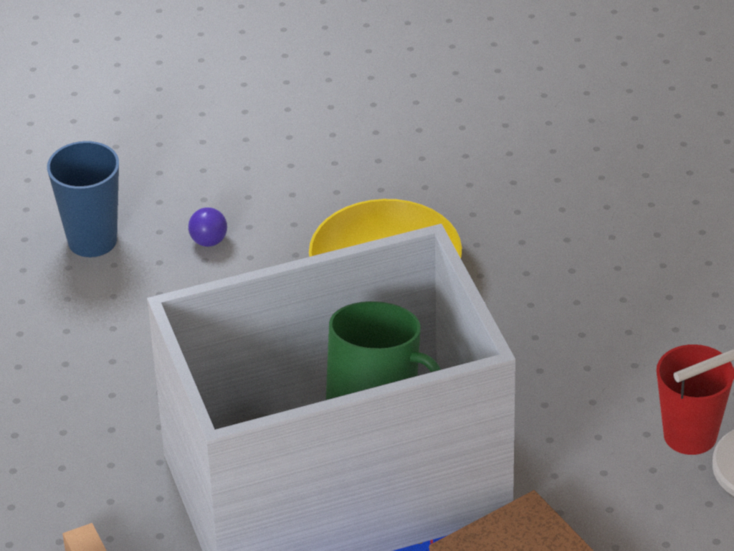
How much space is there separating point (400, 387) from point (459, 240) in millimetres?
448

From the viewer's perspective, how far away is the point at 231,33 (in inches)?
131.29

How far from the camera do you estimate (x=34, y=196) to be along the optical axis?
10.271ft

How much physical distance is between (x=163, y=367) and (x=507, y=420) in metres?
0.334

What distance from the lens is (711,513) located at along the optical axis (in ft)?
9.067

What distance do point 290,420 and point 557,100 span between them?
794 millimetres

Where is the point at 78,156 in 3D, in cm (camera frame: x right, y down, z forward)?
(-31.2, -12.9, 303.5)

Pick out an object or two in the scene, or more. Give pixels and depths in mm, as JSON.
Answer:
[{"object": "cup", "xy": [87, 195], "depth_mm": 2981}]

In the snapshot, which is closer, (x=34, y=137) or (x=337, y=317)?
(x=337, y=317)

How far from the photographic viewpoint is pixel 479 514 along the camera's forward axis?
9.011 feet

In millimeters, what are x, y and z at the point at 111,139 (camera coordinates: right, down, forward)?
(-291, -155, 3199)

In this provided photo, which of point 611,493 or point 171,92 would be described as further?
point 171,92

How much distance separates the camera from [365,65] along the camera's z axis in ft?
10.775

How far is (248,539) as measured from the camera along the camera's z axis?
265.7 cm

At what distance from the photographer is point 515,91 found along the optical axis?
127.68 inches

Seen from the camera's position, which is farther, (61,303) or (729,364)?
(61,303)

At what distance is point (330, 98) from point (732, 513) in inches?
30.05

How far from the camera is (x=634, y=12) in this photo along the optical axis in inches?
131.66
